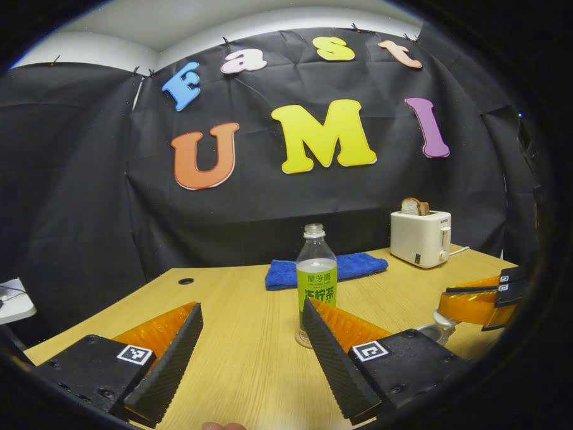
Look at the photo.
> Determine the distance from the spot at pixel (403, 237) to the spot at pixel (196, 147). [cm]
83.2 cm.
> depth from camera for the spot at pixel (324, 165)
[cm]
66.8 cm.
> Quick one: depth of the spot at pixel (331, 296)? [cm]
26.5 cm.
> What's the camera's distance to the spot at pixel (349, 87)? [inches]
25.8 in.
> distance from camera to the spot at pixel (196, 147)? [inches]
28.2 in.
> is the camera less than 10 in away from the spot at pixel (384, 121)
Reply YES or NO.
NO.
